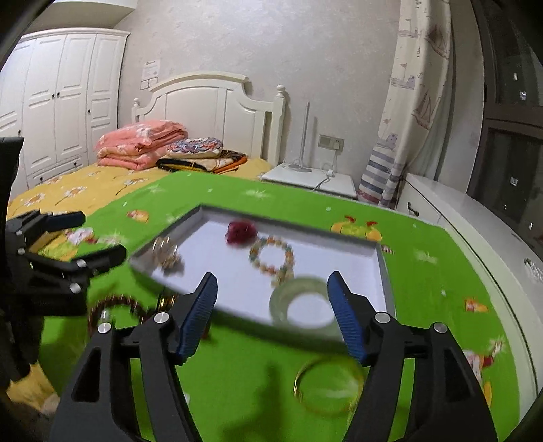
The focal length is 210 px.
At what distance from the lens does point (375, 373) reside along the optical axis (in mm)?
46

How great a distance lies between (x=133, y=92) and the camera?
1.521 meters

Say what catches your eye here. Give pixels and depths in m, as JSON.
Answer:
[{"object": "tray", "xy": [382, 268], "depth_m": 0.242}]

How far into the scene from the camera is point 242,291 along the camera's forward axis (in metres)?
0.225

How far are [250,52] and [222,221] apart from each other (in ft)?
4.972

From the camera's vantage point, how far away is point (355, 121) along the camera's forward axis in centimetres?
120.6

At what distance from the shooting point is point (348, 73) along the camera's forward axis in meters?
1.070

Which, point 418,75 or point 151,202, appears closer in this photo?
point 151,202

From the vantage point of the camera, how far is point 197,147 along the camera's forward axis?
112.9 cm

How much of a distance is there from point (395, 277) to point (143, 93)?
239.3 centimetres

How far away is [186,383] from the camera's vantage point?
0.126 meters

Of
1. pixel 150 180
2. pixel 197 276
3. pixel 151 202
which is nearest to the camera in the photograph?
pixel 197 276

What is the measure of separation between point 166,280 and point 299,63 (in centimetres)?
151.4

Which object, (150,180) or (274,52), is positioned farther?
(274,52)

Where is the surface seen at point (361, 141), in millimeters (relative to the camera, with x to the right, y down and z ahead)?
(600, -561, 1259)

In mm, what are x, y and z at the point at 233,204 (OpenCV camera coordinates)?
(-80, -40, 419)

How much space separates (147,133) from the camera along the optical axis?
1.142m

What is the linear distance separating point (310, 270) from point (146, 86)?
227.6 centimetres
